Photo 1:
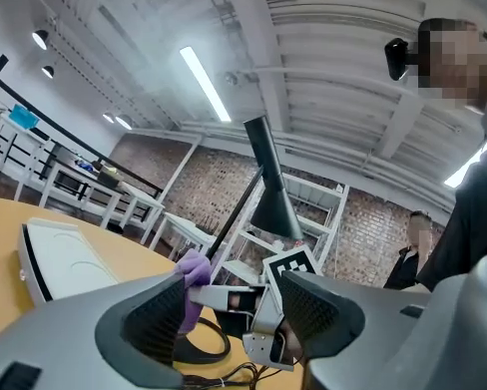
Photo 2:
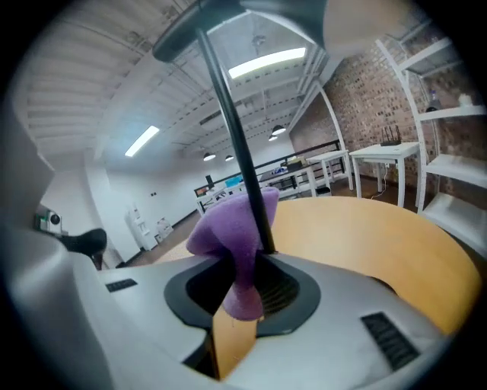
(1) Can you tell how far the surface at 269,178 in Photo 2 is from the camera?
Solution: 1.65 metres
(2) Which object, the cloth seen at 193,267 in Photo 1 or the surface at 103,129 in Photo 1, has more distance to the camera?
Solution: The surface at 103,129 in Photo 1
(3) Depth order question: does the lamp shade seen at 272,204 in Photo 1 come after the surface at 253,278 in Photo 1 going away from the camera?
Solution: Nope
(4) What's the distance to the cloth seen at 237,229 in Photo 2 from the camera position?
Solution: 0.09 metres
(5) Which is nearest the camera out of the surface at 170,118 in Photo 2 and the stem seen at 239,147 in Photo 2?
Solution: The stem seen at 239,147 in Photo 2
